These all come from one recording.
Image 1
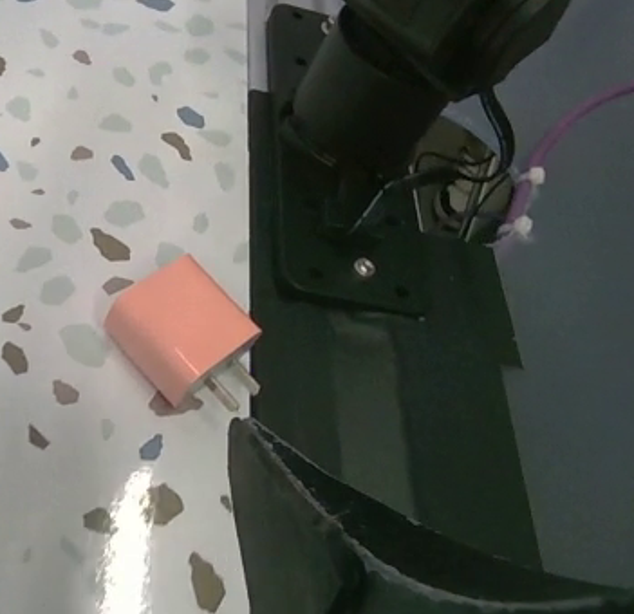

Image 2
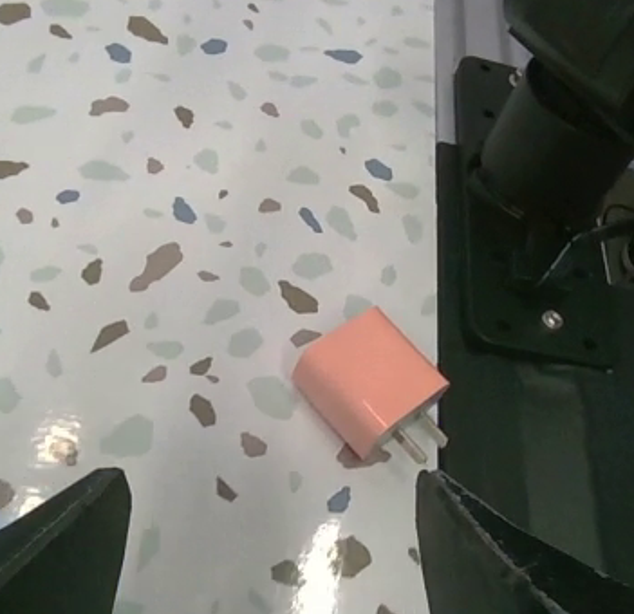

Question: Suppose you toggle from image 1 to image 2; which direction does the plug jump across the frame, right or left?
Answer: right

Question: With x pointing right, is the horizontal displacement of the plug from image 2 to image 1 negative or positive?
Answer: negative

